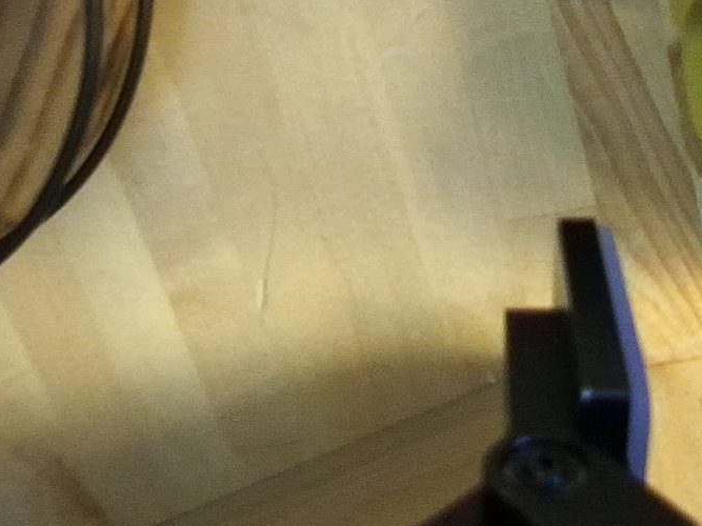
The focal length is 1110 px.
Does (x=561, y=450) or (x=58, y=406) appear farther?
(x=58, y=406)

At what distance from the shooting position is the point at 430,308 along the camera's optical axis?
348 mm

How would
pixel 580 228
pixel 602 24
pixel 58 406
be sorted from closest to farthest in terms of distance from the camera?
pixel 580 228 → pixel 602 24 → pixel 58 406

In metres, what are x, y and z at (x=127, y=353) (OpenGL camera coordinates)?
(-0.073, -0.030, -0.380)

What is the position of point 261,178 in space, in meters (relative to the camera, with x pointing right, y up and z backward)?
(-0.026, 0.026, -0.337)

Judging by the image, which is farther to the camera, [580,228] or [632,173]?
[632,173]

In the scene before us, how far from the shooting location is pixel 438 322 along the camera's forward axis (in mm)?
350

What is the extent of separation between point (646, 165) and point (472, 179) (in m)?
0.051

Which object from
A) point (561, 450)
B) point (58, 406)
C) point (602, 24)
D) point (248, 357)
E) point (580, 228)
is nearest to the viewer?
point (561, 450)

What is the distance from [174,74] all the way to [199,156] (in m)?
0.026

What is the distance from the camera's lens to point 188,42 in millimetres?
321

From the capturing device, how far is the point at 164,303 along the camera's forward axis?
367 millimetres

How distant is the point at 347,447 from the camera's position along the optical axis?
0.378 m

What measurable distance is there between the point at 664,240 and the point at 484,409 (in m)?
0.078

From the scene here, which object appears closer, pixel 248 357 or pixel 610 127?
pixel 610 127

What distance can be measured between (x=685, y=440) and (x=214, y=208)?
167mm

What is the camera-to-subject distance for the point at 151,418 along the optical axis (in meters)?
0.392

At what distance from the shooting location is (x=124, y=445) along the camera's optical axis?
1.311ft

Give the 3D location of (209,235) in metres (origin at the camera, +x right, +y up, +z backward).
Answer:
(-0.043, 0.009, -0.351)

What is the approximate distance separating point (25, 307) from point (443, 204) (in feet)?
0.481

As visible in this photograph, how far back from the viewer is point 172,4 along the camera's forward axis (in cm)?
31.6

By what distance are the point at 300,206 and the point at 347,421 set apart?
80mm

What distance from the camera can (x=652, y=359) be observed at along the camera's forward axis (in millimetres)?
340
